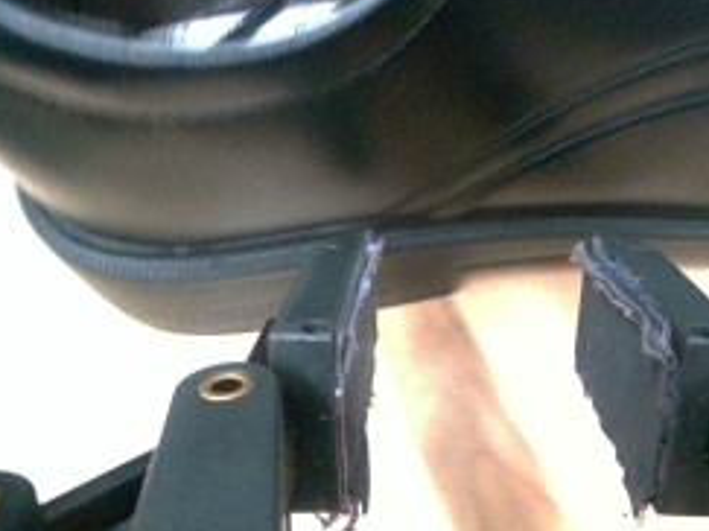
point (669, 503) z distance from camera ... 7.6 centimetres
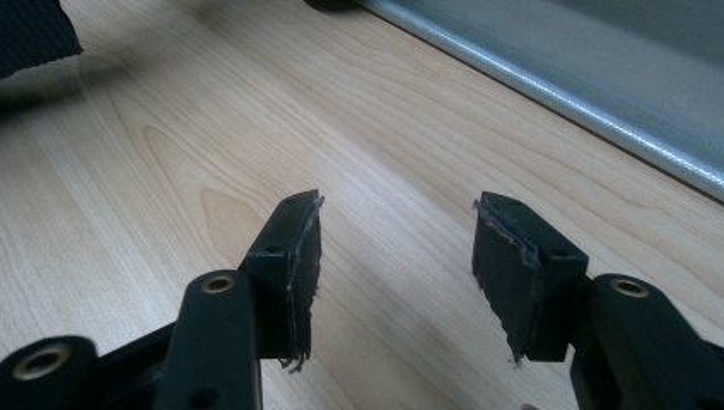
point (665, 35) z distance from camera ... 21.1 centimetres
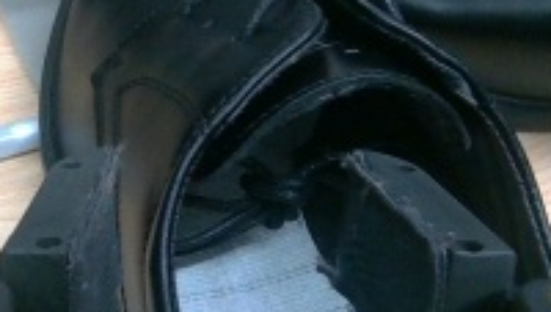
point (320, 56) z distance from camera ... 11.6 centimetres
